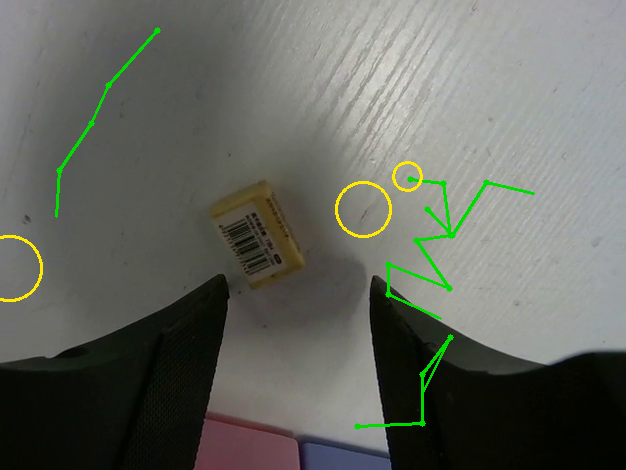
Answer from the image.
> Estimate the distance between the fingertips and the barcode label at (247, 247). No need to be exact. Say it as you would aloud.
Twenty-seven millimetres.
